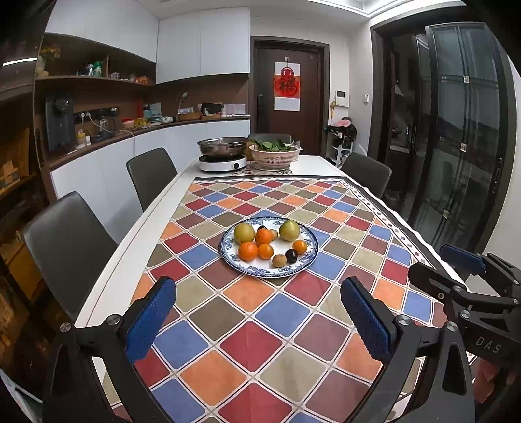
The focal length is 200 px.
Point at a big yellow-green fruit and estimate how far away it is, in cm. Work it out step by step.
Location: (290, 229)
Endpoints: (282, 238), (297, 223)
Size in pixels = √((297 - 282)² + (238 - 223)²) = 21 px
Physical size ≈ 4.9 cm
Distance = focal length · physical size / size in pixels = 200 · 4.9 / 21 = 46.7 cm
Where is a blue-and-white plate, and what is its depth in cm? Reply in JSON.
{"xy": [259, 267], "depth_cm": 38.6}
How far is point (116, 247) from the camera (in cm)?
74.6
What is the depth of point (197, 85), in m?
1.840
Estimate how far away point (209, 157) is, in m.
0.941
